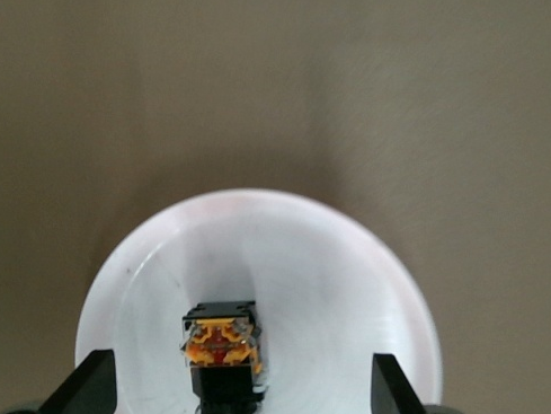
The distance of the point at [268, 308] from the pink plate at [365, 271] is about 5.6 cm.
The distance between the lens and the pink plate at [365, 271] is 22.5 cm.
The camera's distance to the point at [7, 155] is greater than its distance to the orange switch at [223, 367] by 3.3 cm.
The Euclidean distance from the point at [312, 239] to the orange switch at [223, 367] measures 7.7 cm.
The actual distance between the point at [7, 155] and the point at [296, 124] is close to 16.4 cm.
From the viewpoint of this photo, the point at [88, 288] is 24.7 cm away.
The point at [175, 58] lies at roughly 23.2 cm from the camera.
